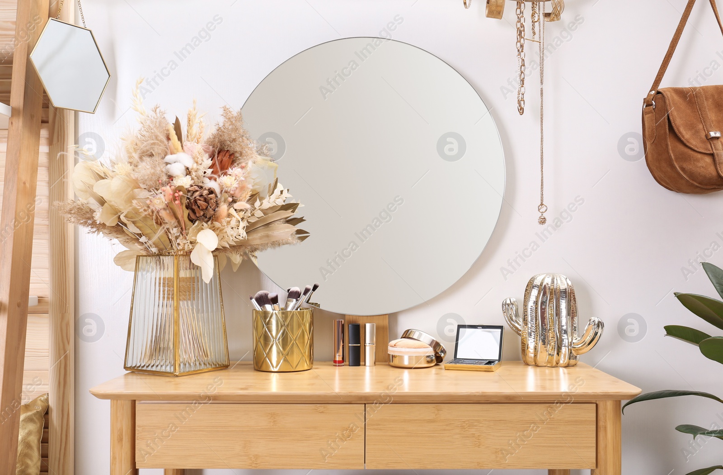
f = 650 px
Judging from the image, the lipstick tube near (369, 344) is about 8 centimeters long.
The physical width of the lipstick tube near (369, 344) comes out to 2 centimeters.
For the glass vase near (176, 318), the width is 16 centimeters.
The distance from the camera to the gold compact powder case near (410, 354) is 112 centimeters.
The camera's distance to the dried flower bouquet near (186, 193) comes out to 102 centimeters.
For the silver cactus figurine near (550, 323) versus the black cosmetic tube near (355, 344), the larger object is the silver cactus figurine.
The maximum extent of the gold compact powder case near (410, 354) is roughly 9 centimeters.
